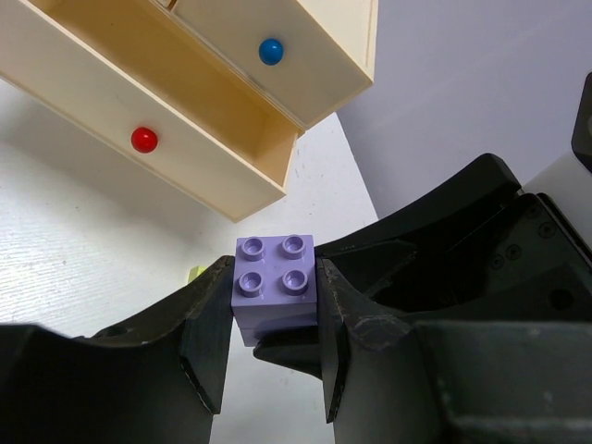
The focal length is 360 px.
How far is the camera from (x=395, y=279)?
0.620 feet

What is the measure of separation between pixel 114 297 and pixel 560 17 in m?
0.703

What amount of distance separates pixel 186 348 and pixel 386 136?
2.373ft

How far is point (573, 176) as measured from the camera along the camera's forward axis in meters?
0.138

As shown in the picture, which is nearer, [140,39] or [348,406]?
[348,406]

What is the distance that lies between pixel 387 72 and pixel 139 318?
0.748 meters

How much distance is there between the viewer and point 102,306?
32.5 centimetres

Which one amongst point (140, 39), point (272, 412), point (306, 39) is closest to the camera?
point (306, 39)

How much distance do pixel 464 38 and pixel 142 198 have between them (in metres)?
0.591

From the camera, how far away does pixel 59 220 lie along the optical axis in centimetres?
32.5

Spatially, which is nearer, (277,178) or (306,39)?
(306,39)

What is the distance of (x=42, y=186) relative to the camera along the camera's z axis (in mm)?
325

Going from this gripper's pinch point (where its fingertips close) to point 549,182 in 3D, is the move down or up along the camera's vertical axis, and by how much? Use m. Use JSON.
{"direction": "up", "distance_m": 0.034}

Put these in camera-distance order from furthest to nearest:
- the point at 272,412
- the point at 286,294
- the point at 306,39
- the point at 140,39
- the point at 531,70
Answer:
1. the point at 531,70
2. the point at 272,412
3. the point at 140,39
4. the point at 306,39
5. the point at 286,294

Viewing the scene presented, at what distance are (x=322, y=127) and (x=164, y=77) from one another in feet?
1.243

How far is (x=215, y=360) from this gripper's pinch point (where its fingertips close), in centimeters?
4.9

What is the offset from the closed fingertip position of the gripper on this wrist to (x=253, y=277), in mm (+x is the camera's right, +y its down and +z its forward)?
(-8, 3, -13)

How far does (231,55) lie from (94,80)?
0.359ft

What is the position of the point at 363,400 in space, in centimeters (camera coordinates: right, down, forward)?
(1.2, 2.8, 5.8)

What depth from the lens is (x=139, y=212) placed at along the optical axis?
37.9 cm

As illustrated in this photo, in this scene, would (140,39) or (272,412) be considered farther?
(272,412)

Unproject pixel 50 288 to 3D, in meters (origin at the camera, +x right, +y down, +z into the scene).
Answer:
(-0.201, 0.053, 0.303)

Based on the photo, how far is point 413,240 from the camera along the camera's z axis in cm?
16.7

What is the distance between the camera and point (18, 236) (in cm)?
30.0

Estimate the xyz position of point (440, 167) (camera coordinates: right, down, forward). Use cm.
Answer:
(28.3, -10.7, 67.4)

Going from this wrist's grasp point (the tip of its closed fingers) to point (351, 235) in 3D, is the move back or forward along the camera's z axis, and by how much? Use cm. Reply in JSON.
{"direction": "forward", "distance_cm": 2.2}

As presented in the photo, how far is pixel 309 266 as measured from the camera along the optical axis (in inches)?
5.49
